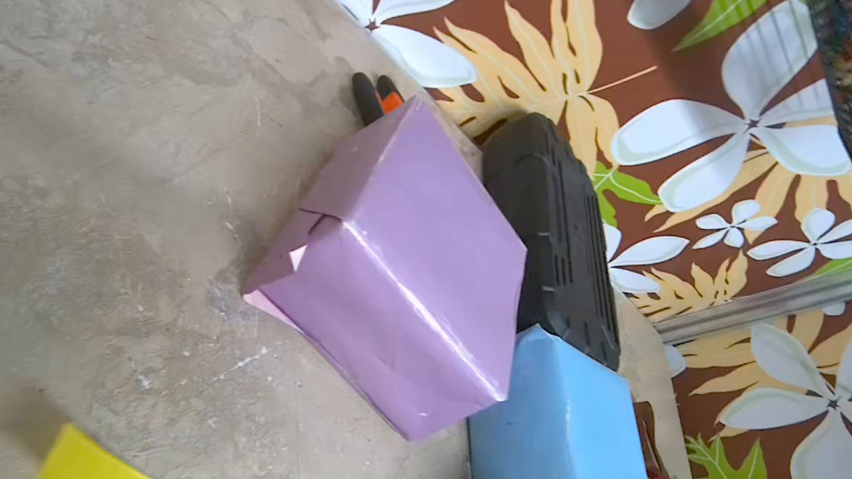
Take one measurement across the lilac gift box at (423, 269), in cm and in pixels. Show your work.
Physical size ~ 14.1 cm
Endpoints: (337, 369), (488, 196)
Size in pixels = sqrt((488 - 337)**2 + (369 - 196)**2) = 230 px
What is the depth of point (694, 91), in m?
0.510
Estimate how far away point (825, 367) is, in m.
0.729
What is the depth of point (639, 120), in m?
0.545
